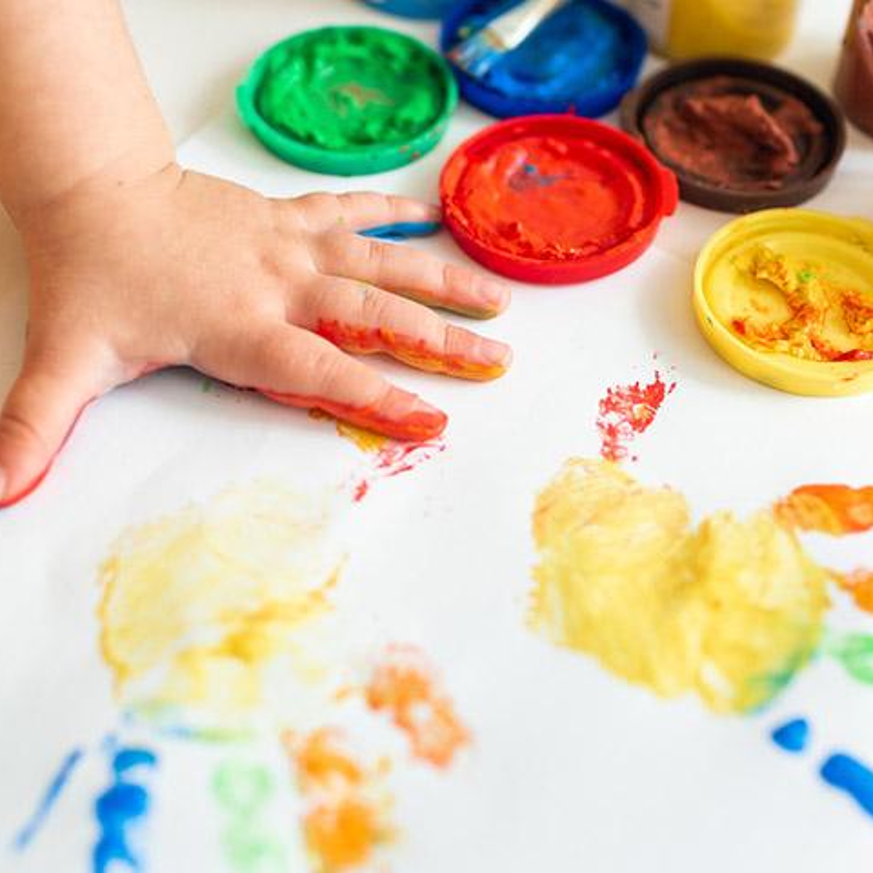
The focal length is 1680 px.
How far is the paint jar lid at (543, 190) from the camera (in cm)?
43.5
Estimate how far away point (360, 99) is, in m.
0.463
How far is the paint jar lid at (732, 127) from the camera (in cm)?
45.0
